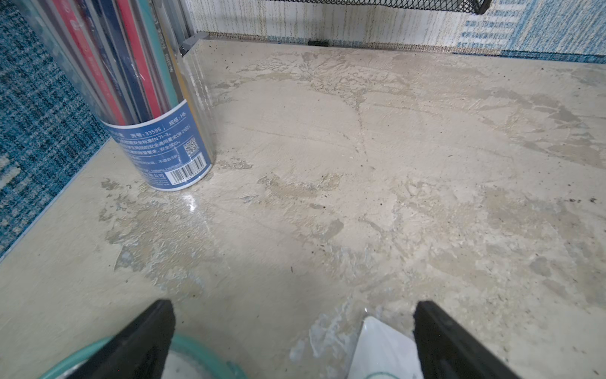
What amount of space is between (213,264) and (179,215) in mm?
54

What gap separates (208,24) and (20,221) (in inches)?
14.44

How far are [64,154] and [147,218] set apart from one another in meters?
0.194

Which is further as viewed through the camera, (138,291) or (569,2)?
(569,2)

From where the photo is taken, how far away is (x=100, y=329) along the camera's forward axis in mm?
164

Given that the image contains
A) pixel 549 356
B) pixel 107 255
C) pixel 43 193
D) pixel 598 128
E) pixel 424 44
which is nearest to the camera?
pixel 549 356

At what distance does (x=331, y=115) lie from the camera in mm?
277

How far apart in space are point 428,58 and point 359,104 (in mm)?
150

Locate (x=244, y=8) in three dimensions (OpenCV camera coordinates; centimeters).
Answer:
(-9.6, -27.7, 39.1)

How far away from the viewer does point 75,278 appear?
18.4 centimetres

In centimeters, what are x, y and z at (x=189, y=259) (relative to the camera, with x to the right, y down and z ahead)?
(-8.3, 4.7, 18.7)

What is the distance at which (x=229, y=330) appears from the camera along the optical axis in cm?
16.0

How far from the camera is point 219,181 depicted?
22.9 cm

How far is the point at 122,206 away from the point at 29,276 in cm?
7.0

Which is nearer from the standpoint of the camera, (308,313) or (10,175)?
(308,313)

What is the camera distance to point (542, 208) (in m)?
0.200

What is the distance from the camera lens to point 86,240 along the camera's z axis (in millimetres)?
201

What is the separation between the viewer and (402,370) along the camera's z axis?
14.4 centimetres

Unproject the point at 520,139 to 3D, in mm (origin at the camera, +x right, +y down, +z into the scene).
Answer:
(213, -46, 245)

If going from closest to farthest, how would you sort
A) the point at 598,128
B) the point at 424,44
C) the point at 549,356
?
the point at 549,356 < the point at 598,128 < the point at 424,44

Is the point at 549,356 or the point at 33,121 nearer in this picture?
the point at 549,356

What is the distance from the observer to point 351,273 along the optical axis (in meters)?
0.177

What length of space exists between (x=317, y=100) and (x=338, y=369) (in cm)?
24.3
